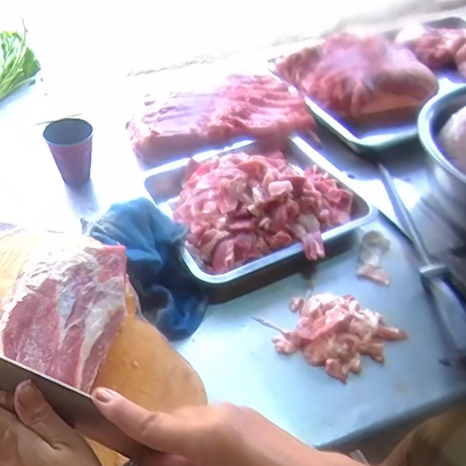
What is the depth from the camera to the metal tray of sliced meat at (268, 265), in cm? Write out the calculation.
Edges: (185, 268), (349, 185)
Real size parallel to the image plane ≈ 28.3 cm
Size in pixels = sqrt((349 - 185)^2 + (268 - 185)^2) = 184 px
Focal length ≈ 450 px
Depth = focal length * real size / size in pixels = 450 * 28.3 / 184 = 69.2 cm
